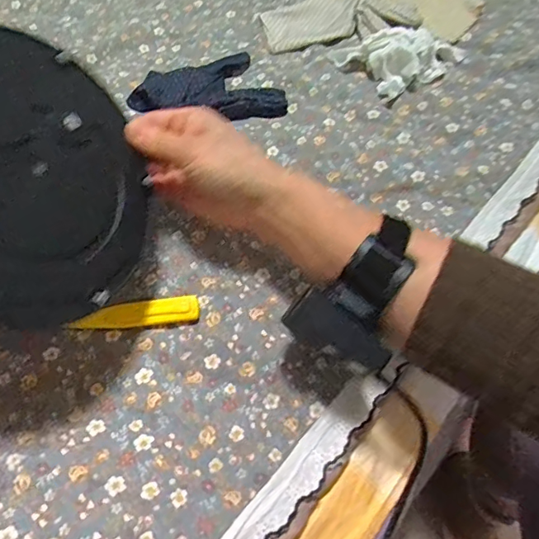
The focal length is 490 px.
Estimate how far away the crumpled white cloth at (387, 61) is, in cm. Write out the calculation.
Edges: (328, 58), (464, 52)
Real span ≈ 14.9 cm
Span in pixels = √((464 − 328)² + (58 − 52)²) = 136 px
Depth = focal length × real span / span in pixels = 490 × 14.9 / 136 = 53.7 cm
